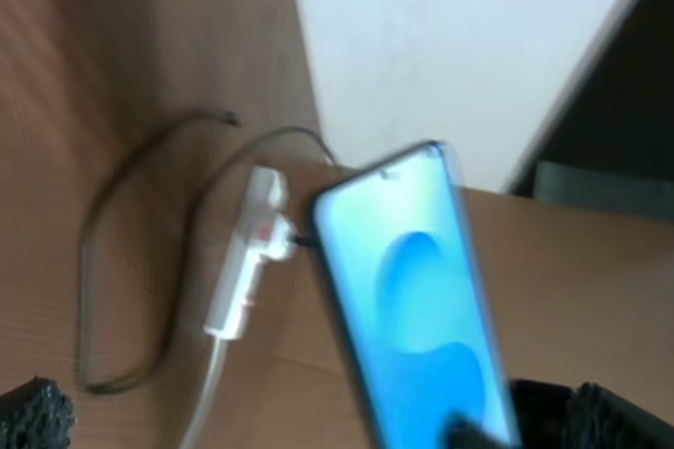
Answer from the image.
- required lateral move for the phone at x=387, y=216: right
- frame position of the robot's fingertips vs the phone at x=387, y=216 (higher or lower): lower
